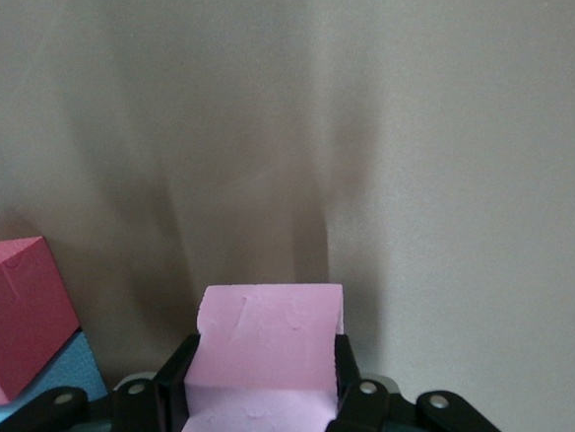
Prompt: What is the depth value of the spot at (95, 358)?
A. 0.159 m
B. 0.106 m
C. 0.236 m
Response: C

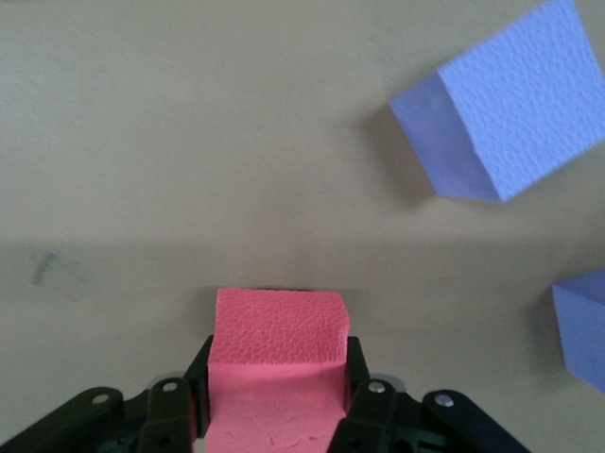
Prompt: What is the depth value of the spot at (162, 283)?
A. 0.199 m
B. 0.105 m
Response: A

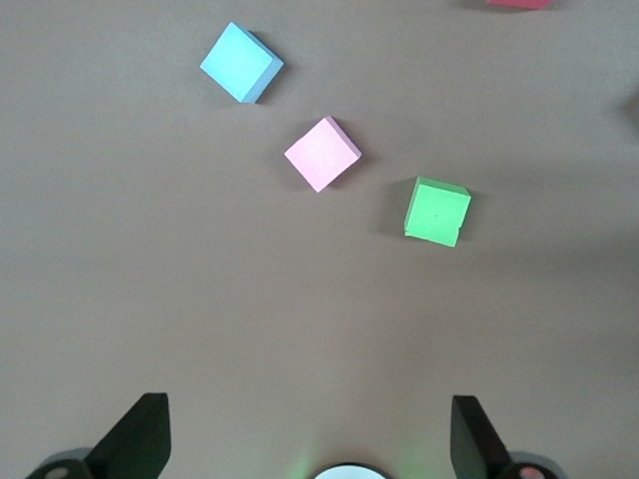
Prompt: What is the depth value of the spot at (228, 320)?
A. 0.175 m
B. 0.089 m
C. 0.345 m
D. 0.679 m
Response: D

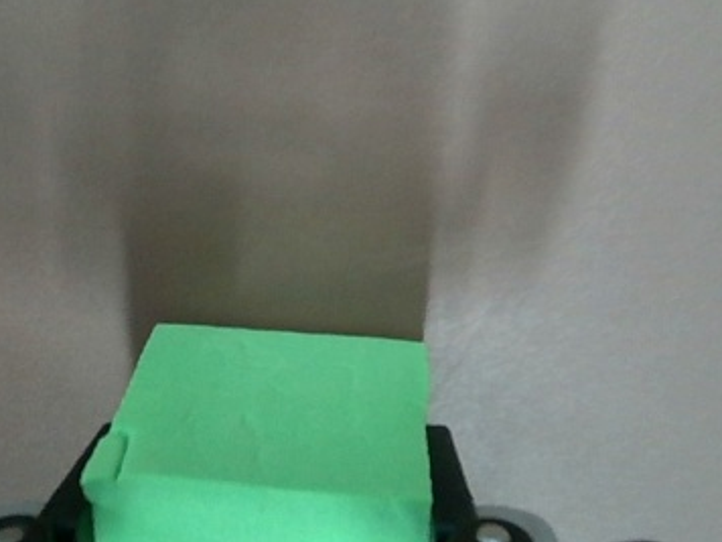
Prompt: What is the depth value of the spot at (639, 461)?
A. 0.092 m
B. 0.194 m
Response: B

